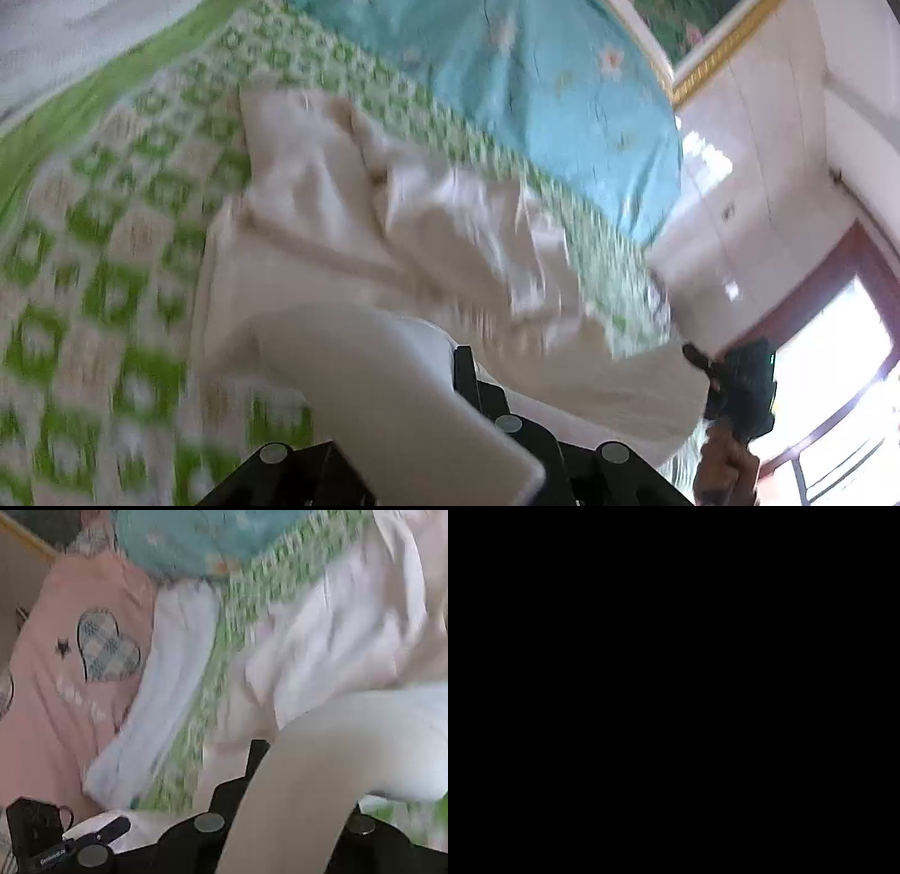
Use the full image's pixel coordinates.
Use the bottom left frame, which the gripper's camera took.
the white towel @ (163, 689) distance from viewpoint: 35.6 in.
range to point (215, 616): 34.9 in.
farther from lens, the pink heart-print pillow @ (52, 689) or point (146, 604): Point (146, 604).
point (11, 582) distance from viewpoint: 88.5 in.
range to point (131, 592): 39.8 in.
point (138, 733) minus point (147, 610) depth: -6.7 in.
